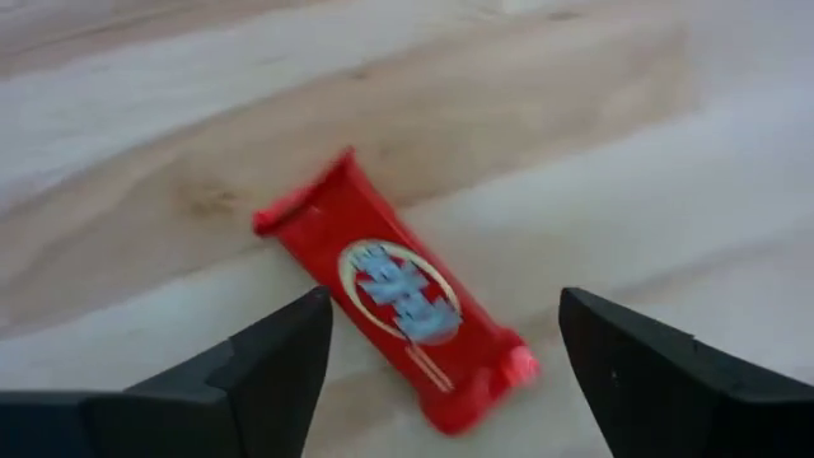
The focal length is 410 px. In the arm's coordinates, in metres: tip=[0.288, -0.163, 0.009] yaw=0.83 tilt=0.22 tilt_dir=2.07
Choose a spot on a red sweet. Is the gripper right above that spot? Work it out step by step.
Red sweet: at (464, 360)
Where the gripper would land: (445, 298)
Gap right in the picture ~ 0.006 m
Gap up in the picture ~ -0.019 m
Picture right, in the arm's axes = (cos(yaw), sin(yaw)) = (cos(0.83), sin(0.83)) = (0.675, 0.738)
Picture up, in the arm's axes = (-sin(yaw), cos(yaw)) = (-0.738, 0.675)
Move = gap right * picture right + gap up * picture up = 0.006 * (0.675, 0.738) + (-0.019) * (-0.738, 0.675) = (0.018, -0.008) m
New position = tip + move = (0.288, -0.163) + (0.018, -0.008) = (0.306, -0.171) m
Distance to move = sqrt(0.018**2 + (-0.008)**2) = 0.01970 m
Lined up (within 0.02 m)? 0.01970 < 0.02, so yes
